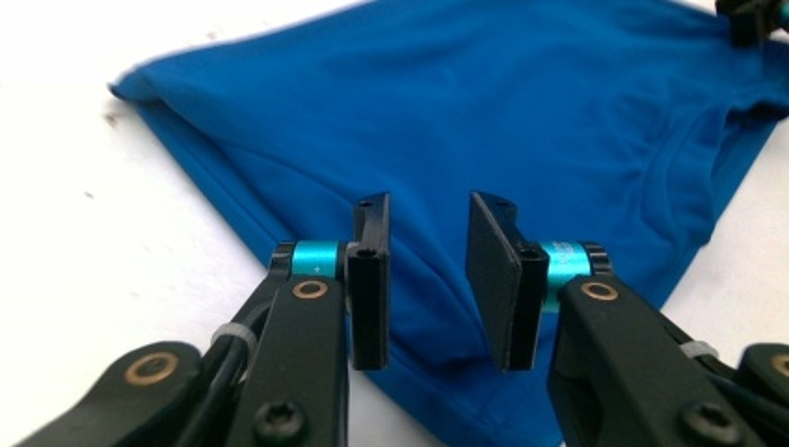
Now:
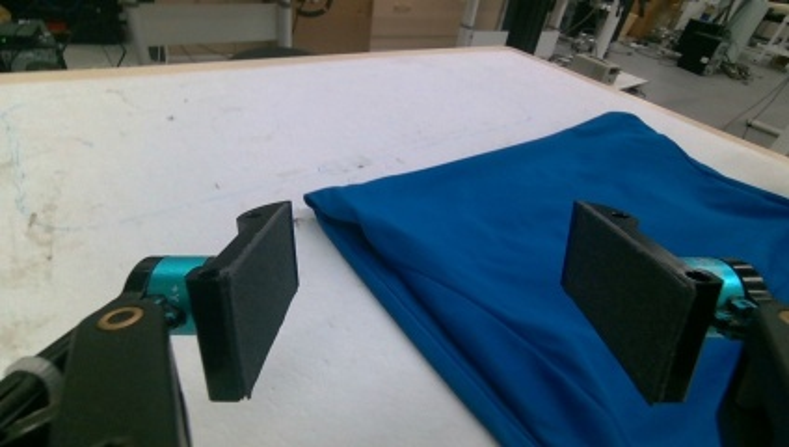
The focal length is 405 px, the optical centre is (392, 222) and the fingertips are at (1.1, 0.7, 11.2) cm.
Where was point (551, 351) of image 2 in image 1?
[413, 250]
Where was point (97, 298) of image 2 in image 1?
out of view
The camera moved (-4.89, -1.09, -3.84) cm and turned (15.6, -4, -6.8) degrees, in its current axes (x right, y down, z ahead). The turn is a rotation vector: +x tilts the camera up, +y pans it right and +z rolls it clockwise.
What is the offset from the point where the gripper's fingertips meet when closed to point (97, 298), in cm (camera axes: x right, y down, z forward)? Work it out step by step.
In image 1: out of view, so can't triangulate
Depth ≈ 16.6 cm
Right of the camera ≈ -12.3 cm
Down from the camera ≈ 3.2 cm
From the fingertips = (right, down, depth) - fingertips = (-12.3, 3.2, 16.6) - (1.1, 0.7, 11.2) = (-13.4, 2.5, 5.4) cm
Between the fingers? no
